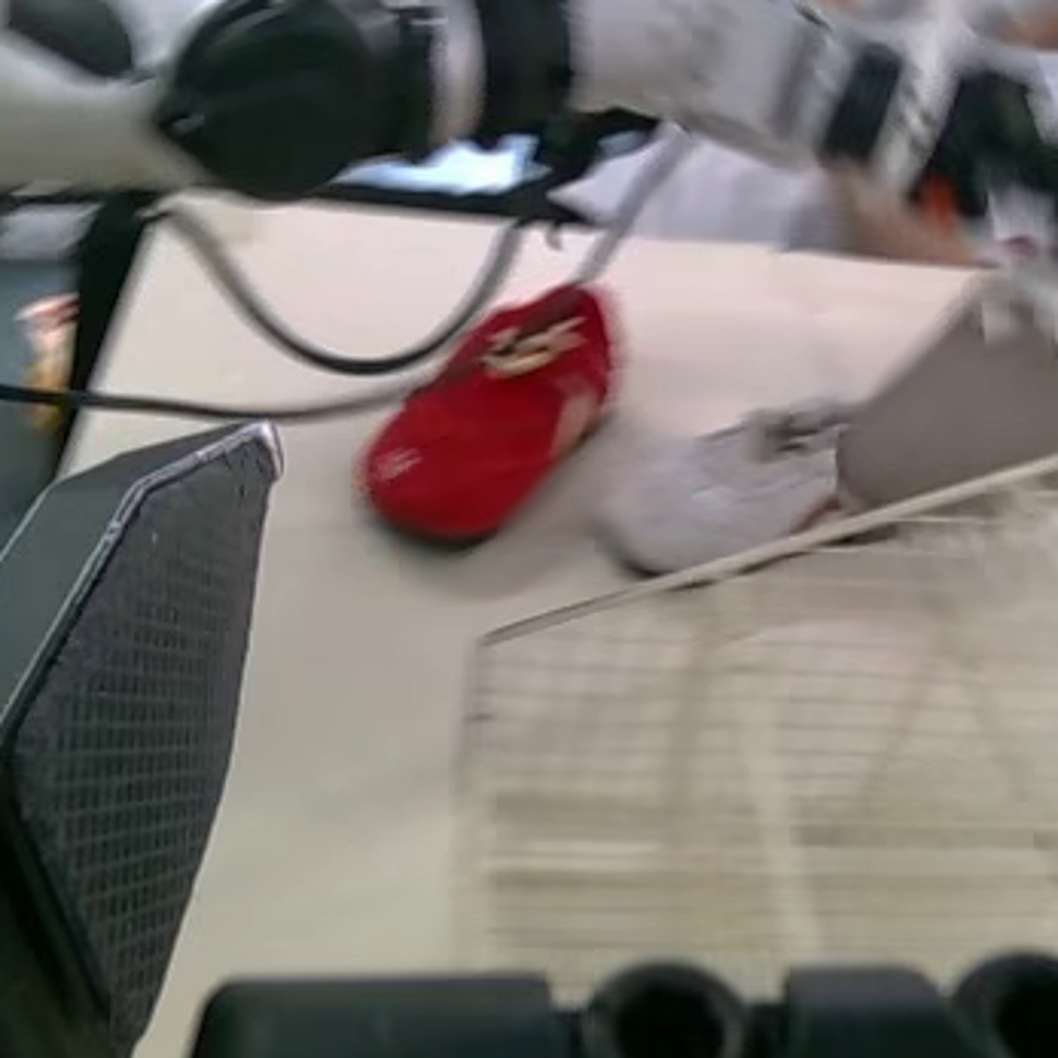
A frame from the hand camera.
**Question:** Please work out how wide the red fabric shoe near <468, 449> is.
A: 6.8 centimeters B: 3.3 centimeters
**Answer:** A

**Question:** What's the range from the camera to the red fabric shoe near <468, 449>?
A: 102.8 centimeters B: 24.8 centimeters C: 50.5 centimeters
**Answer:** C

